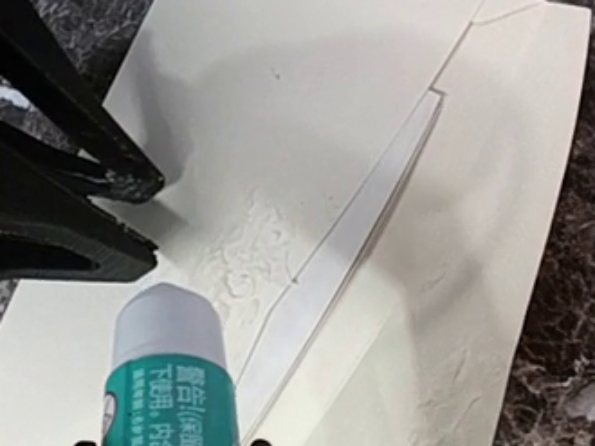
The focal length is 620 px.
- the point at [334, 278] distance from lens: 17 centimeters
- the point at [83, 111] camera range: 15 centimeters
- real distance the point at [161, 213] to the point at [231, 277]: 3 centimeters
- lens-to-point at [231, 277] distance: 18 centimeters
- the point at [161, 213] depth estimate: 19 centimeters
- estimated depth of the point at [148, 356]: 10 centimeters
